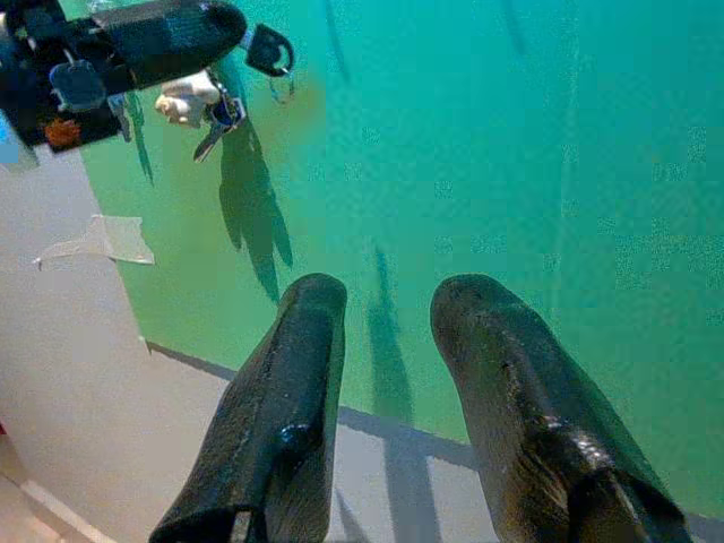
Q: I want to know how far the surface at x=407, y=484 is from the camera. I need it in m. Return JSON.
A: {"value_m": 0.345}
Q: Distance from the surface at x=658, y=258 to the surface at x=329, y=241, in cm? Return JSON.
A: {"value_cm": 17.1}
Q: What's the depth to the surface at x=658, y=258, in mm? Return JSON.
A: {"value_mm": 189}
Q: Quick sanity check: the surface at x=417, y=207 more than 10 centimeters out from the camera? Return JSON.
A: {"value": true}
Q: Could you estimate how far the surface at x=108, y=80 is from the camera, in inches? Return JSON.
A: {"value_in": 6.7}
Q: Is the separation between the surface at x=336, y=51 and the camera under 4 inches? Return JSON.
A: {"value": false}
